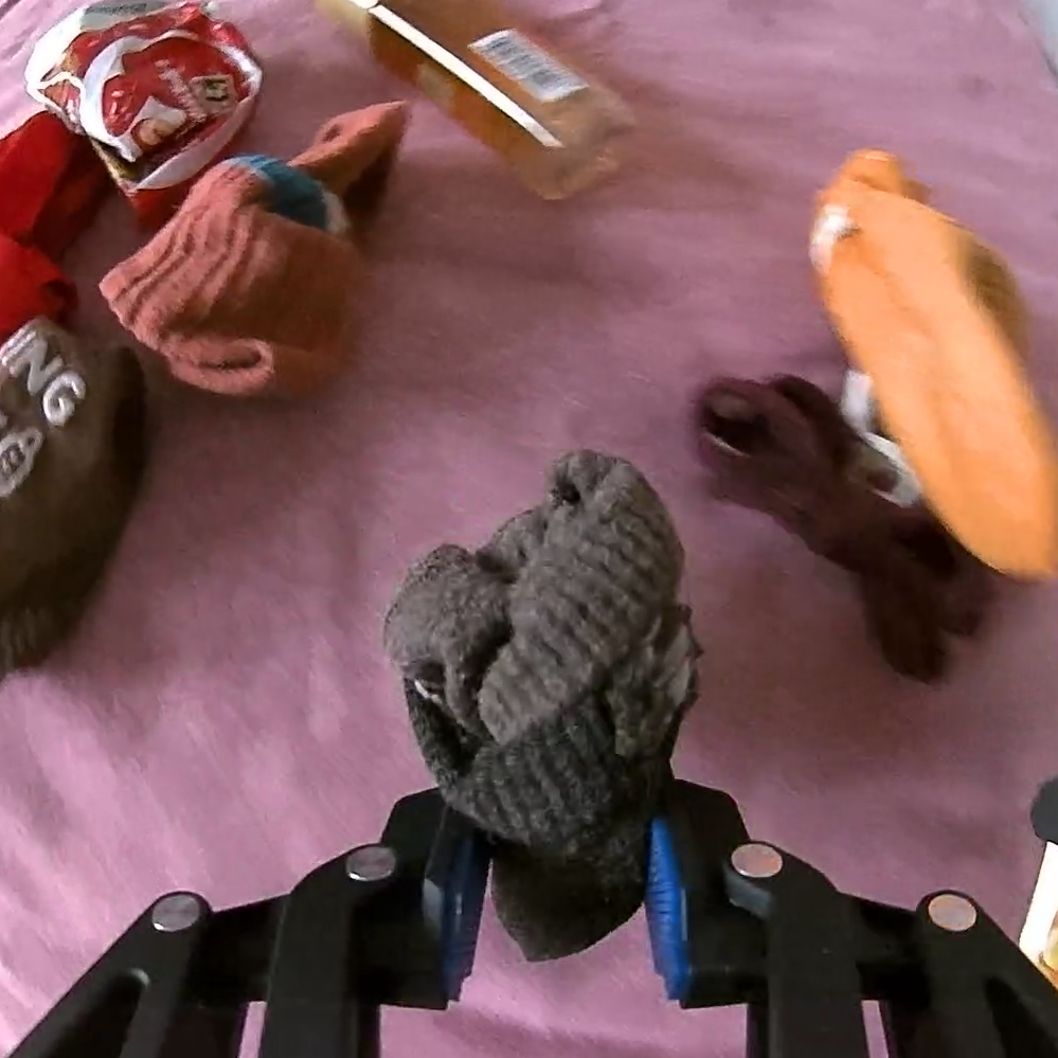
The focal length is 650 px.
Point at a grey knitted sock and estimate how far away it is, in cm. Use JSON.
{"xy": [550, 634], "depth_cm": 8.1}
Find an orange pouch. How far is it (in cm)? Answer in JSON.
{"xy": [932, 351], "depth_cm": 11.6}
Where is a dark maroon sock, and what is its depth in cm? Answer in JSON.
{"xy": [856, 520], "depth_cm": 14.7}
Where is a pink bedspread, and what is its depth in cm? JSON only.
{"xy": [518, 296], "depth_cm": 15.5}
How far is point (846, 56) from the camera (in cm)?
19.0
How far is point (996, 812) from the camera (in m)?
0.187
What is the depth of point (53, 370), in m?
0.097
